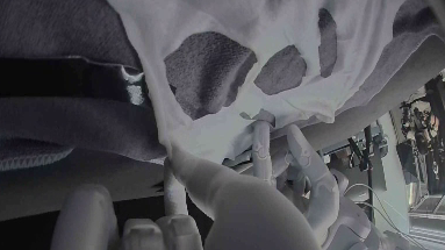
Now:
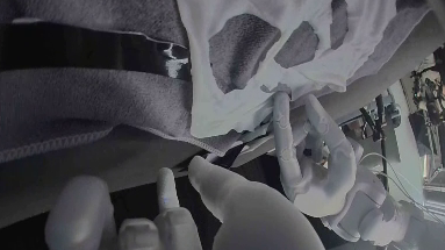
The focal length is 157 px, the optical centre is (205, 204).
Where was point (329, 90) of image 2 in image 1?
[316, 120]
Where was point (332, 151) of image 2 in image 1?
[314, 185]
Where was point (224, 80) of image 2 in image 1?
[194, 106]
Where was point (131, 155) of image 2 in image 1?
[102, 173]
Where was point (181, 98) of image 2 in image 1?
[144, 123]
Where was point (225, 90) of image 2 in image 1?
[195, 116]
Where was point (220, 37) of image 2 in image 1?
[182, 59]
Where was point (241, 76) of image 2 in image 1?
[211, 102]
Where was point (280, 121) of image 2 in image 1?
[259, 152]
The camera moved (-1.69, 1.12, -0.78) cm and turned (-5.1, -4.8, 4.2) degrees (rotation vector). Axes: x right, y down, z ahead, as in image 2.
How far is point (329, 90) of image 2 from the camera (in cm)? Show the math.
In image 1: (316, 120)
Lens distortion: too large to triangulate
Depth by eye: about 15.8 cm
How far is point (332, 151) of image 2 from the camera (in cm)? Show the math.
In image 1: (314, 185)
Lens distortion: too large to triangulate
Depth by eye: about 13.0 cm
